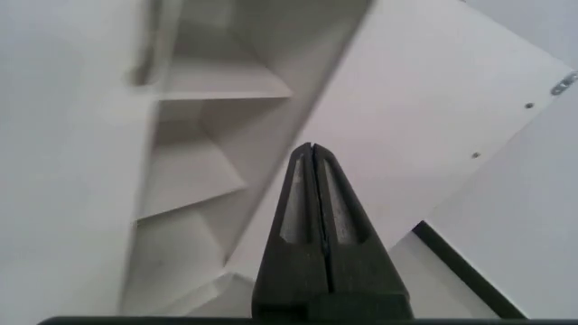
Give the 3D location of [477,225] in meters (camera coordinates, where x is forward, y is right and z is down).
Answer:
(1.037, 0.688, 0.213)

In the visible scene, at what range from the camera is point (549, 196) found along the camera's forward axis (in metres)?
0.883

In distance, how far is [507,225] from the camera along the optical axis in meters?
0.970

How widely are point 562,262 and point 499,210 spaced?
0.692 ft

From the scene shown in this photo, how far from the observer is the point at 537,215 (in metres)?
0.909

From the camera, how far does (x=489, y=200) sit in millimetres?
999

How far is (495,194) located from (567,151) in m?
0.235

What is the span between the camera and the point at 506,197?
962 millimetres

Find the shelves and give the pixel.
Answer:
(226, 83)

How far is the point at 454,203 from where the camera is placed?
107.5cm

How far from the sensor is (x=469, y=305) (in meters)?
1.020

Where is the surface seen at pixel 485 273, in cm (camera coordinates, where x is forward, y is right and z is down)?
(103.6, 71.9, 38.8)

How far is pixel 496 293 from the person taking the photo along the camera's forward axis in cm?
100.9

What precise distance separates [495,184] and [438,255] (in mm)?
350

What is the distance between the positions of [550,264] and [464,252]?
0.241 meters
